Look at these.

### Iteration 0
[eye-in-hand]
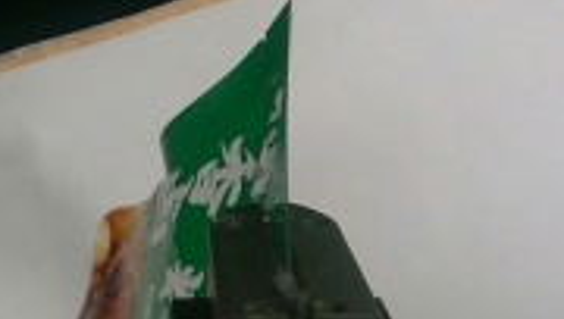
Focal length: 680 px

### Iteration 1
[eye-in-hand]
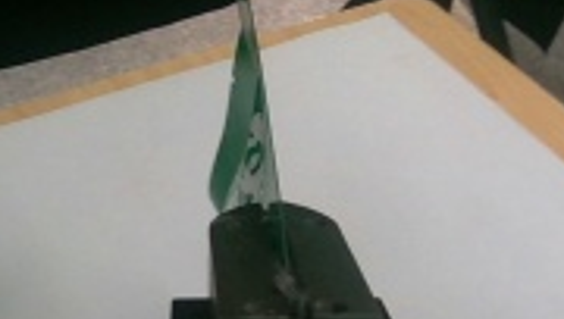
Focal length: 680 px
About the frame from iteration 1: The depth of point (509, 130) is 47 cm.
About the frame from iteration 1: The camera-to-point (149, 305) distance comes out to 35 cm.
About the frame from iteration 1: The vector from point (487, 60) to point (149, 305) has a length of 34 cm.
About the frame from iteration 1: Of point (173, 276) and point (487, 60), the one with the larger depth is point (487, 60).
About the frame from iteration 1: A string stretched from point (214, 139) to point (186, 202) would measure 6 cm.
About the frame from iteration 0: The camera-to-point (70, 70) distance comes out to 42 cm.
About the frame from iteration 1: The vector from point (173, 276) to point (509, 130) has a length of 25 cm.
